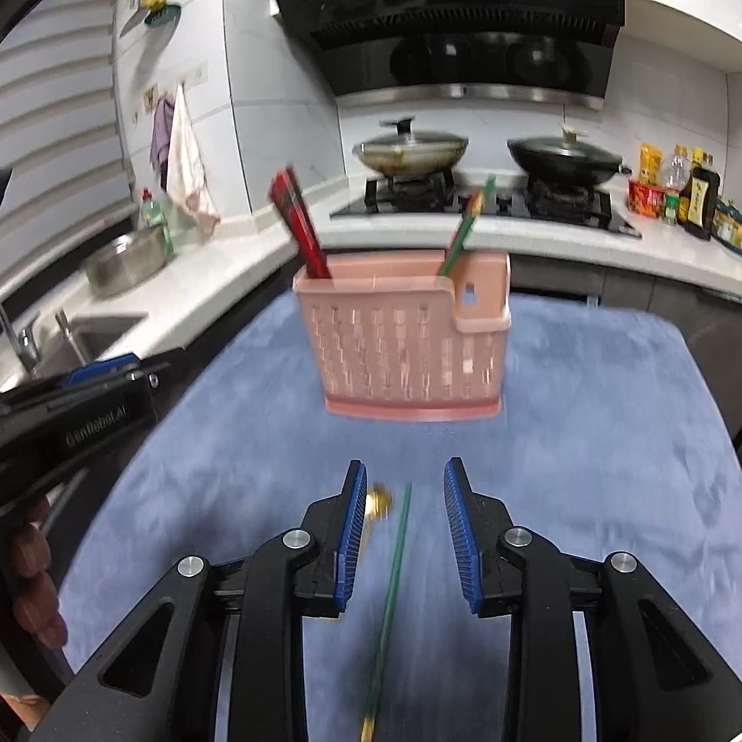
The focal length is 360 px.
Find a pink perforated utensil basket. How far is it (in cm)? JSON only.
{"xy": [406, 342], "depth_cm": 30.1}
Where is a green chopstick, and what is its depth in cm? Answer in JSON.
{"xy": [383, 641], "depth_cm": 20.1}
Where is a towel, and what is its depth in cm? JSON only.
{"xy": [187, 184], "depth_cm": 64.1}
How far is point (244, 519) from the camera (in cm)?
28.2
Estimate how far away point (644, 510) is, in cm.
24.8
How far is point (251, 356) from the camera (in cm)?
46.9
